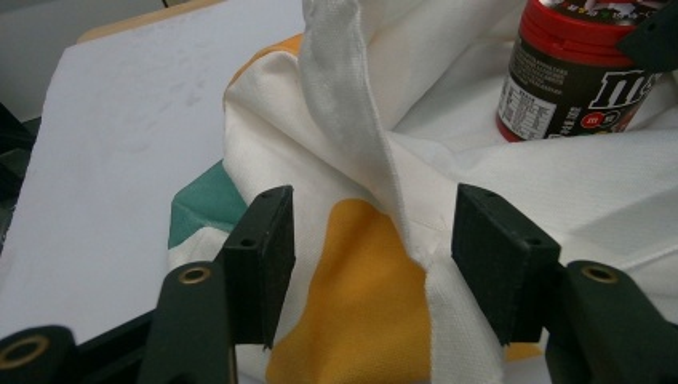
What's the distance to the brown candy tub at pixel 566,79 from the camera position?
15.3 cm
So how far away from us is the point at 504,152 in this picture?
16.0 cm
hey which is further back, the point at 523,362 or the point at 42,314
the point at 42,314
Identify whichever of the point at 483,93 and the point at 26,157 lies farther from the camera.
the point at 26,157
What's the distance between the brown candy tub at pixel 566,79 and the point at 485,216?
11.5 cm
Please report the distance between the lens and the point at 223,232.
15.3 cm
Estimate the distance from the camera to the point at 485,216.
7.9 cm
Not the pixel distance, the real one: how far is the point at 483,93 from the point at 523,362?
17.3 cm
